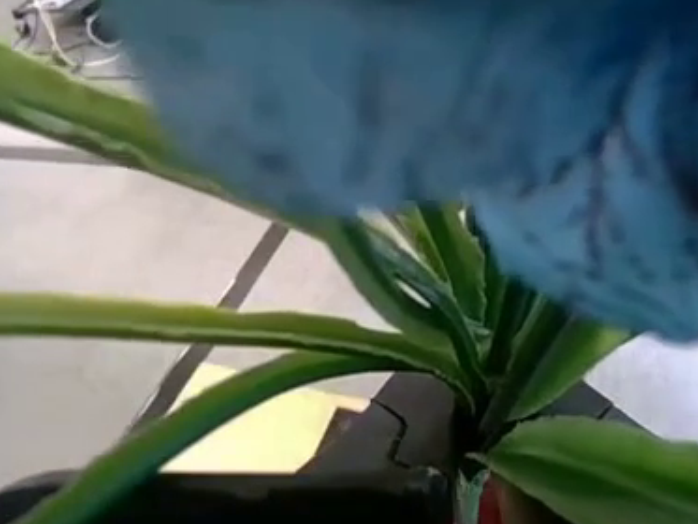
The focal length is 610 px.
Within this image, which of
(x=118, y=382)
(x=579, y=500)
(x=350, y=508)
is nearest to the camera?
(x=350, y=508)

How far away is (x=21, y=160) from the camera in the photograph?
2543 millimetres

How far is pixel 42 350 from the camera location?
1.725 meters

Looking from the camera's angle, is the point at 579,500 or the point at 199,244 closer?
the point at 579,500

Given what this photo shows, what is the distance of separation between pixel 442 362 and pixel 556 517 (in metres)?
0.033

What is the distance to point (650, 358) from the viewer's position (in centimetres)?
123.5

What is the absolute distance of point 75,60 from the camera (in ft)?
9.900

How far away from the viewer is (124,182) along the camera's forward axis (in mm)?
2244

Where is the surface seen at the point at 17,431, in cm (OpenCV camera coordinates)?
(-79.8, 41.1, 154.5)

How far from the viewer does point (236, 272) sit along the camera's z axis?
5.734ft

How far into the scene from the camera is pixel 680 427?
1.119m

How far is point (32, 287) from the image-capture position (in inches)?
75.94

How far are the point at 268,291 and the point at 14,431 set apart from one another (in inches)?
27.30

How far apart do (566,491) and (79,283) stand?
200.5cm

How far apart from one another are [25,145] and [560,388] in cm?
293.9

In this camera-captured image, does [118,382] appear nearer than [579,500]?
No

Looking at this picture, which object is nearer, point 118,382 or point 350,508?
point 350,508

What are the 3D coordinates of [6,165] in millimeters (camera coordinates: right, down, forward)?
(-1353, -384, 2530)

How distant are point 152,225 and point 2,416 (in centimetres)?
69.6

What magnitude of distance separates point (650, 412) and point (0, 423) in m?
1.521

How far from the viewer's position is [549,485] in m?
0.064

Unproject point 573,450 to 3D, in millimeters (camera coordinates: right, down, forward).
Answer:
(24, 20, 63)

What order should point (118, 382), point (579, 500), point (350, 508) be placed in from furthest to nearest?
point (118, 382) → point (579, 500) → point (350, 508)
